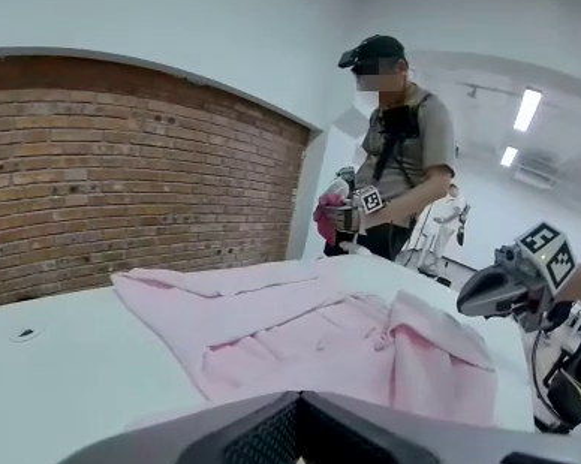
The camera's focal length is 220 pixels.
[INFO] measured depth of pixel [327, 136]: 175.6 centimetres
[INFO] measured depth of pixel [134, 229]: 109.8 centimetres
[INFO] farthest of pixel [175, 321] and pixel [288, 434]: Pixel [175, 321]
[INFO] shallower of pixel [116, 419] and pixel [276, 129]: Pixel [116, 419]
